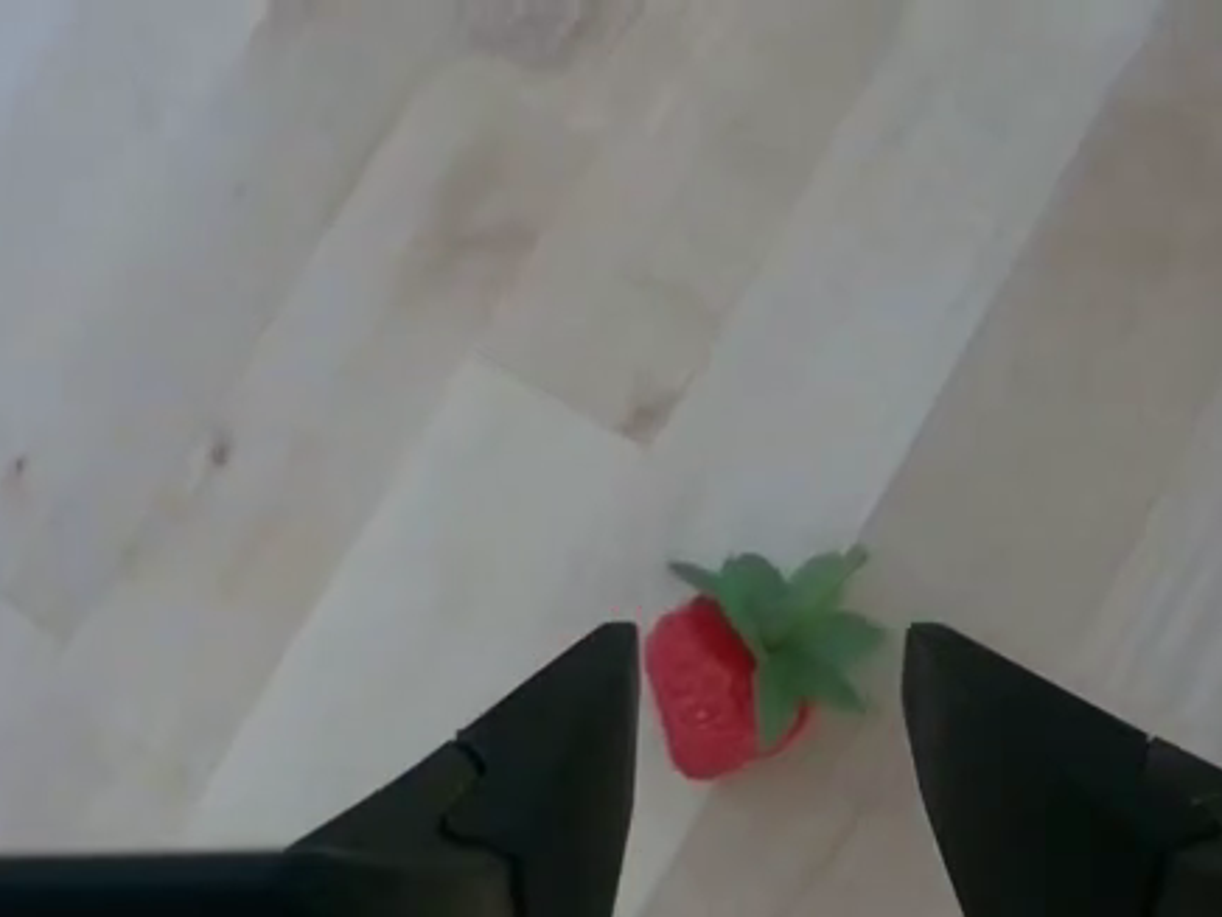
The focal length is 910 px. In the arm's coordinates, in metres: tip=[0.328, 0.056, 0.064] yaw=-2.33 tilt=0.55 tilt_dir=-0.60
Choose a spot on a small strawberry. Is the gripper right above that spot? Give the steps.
Small strawberry: at (752, 654)
Spot straight below the gripper: (780, 677)
Error right in the image ≈ -0.005 m
Error up in the image ≈ 0.004 m
Image right, in the arm's axes = (cos(yaw), sin(yaw)) = (cos(-2.33), sin(-2.33)) = (-0.688, -0.725)
Image up, in the arm's axes = (-sin(yaw), cos(yaw)) = (0.725, -0.688)
Move = error right × image right + error up × image up = -0.005 × (-0.688, -0.725) + 0.004 × (0.725, -0.688) = (0.006, 0.001) m
New position = tip + move = (0.328, 0.056) + (0.006, 0.001) = (0.334, 0.057) m
Length of the move = √(0.006² + 0.001²) = 0.006 m
Lined up (within 0.02 m)? 0.006 < 0.02, so yes
